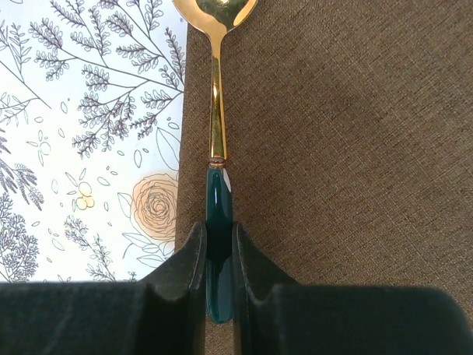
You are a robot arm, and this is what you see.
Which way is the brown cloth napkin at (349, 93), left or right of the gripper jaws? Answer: Right.
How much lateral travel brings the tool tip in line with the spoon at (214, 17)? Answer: 3 mm to the left.
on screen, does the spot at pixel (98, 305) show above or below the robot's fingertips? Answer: Below.
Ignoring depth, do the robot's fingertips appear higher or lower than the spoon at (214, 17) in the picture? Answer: Lower.
